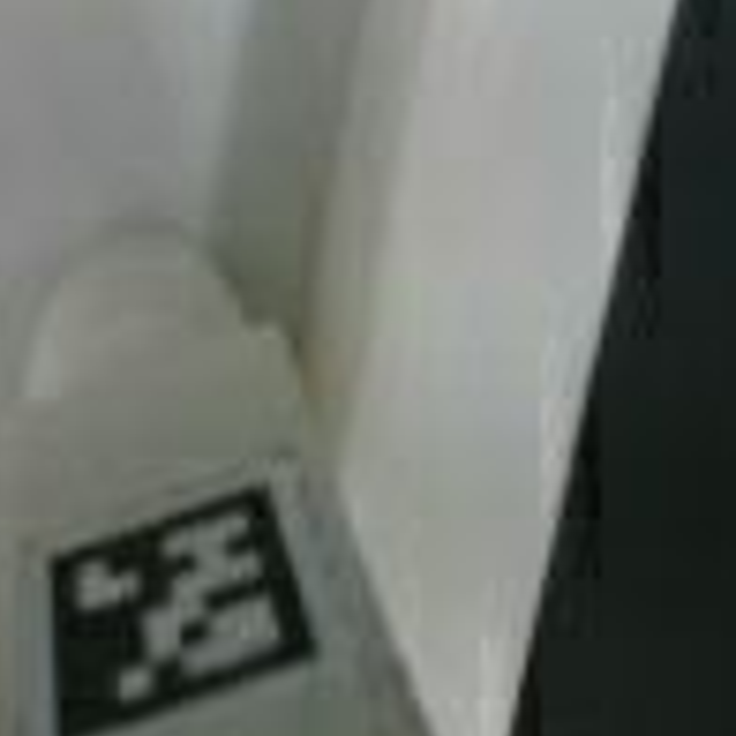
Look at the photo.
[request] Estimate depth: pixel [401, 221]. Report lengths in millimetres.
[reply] 133 mm
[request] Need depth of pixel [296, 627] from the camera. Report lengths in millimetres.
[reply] 91 mm
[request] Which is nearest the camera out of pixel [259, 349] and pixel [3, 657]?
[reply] Pixel [3, 657]
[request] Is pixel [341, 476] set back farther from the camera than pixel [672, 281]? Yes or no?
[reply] No
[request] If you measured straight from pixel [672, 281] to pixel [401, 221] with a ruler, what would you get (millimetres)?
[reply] 57 mm
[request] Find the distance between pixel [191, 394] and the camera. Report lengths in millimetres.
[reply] 118 mm
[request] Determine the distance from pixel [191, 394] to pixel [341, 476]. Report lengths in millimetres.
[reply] 24 mm
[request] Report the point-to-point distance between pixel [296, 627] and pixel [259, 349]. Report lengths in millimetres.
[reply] 37 mm
